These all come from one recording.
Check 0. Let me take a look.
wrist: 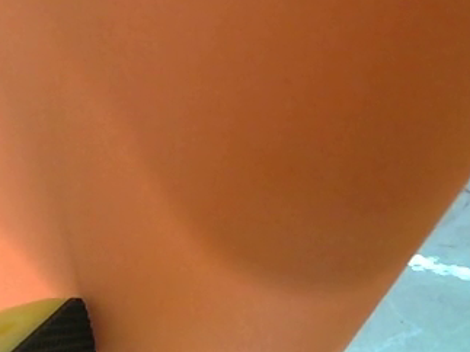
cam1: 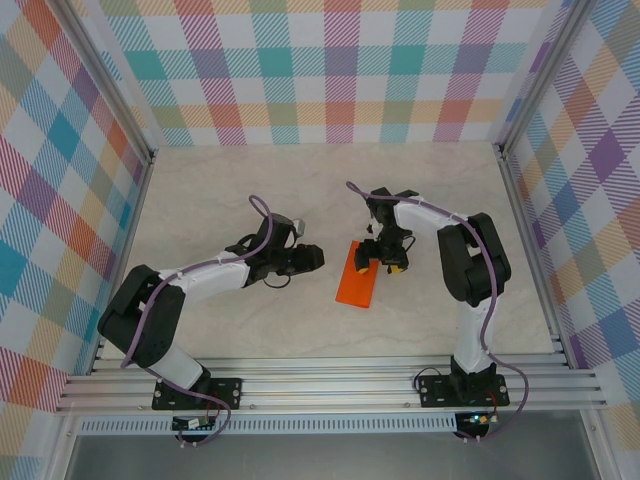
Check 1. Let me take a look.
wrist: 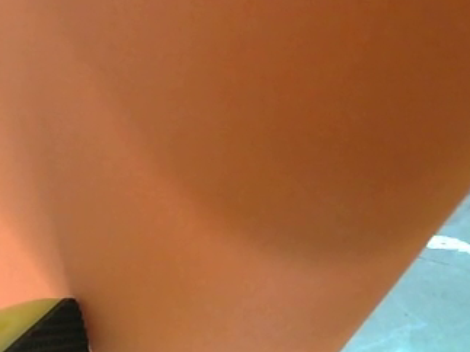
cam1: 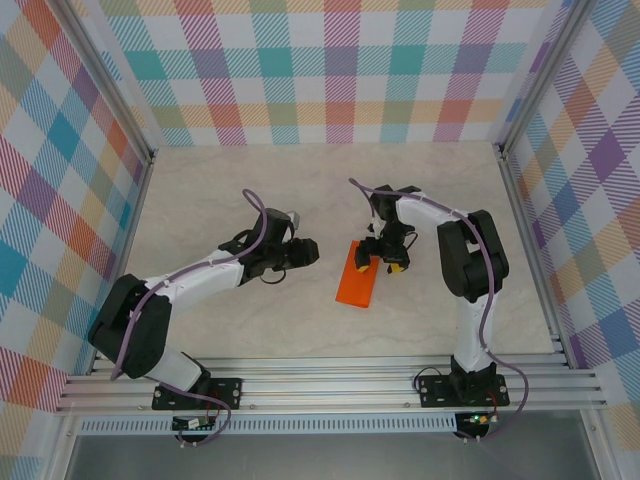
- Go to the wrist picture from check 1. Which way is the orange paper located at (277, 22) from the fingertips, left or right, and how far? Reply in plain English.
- Close to 0.4 cm left.
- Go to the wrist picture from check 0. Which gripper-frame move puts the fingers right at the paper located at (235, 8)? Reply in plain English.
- 0.9 cm left, 5.4 cm up and 0.2 cm back, relative to the hand.
